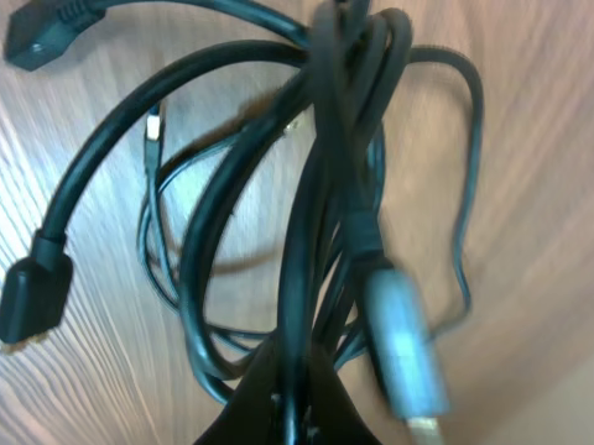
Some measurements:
Which one is farther, camera-wise: the spot at pixel [425, 64] or the spot at pixel [98, 255]?
The spot at pixel [98, 255]

In the actual world, the spot at pixel [425, 64] is how far from the spot at pixel [510, 300]?
259 mm

From the camera, how far is the spot at pixel [157, 38]?
160 mm

